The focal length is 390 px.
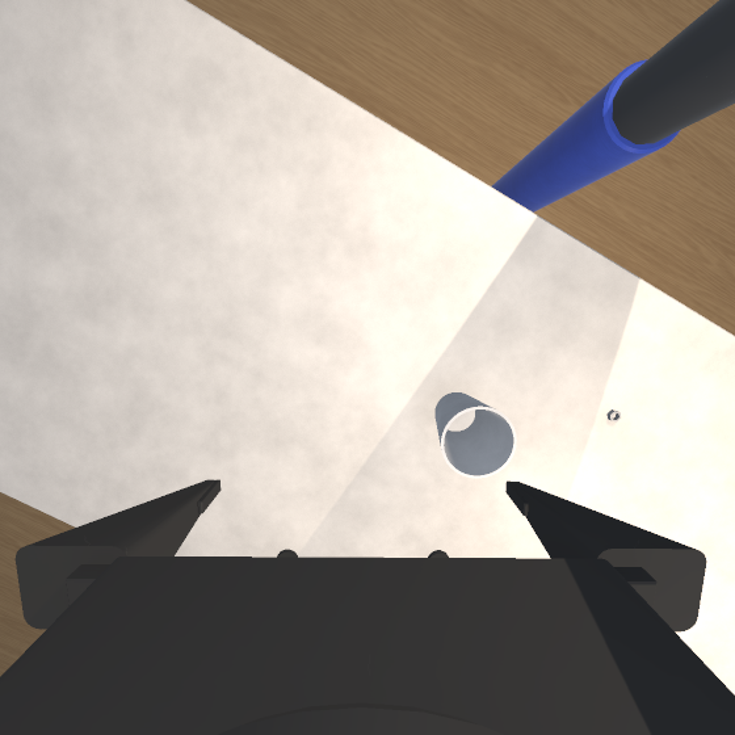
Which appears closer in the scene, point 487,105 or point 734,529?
point 734,529

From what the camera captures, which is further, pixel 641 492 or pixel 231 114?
pixel 641 492

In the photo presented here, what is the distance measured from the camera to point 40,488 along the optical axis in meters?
0.51

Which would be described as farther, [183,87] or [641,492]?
[641,492]

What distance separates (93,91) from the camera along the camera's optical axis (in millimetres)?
427

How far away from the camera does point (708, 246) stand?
3.816 ft

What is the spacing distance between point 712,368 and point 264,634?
606 millimetres

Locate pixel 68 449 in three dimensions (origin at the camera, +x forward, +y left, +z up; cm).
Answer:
(50.1, 37.9, -10.4)

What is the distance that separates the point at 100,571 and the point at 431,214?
0.44m

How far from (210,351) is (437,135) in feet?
3.19

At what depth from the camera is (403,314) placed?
0.47m

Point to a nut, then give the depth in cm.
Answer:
(617, 415), 48.9 cm

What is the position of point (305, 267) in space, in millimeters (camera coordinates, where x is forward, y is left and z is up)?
(460, 73, 117)

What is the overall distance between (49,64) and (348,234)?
1.192 feet

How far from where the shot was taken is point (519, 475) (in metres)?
0.51

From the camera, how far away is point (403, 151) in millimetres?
438

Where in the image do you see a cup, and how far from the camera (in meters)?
[474, 436], 0.467 meters

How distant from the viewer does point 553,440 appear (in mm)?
499

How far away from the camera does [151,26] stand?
0.42 metres
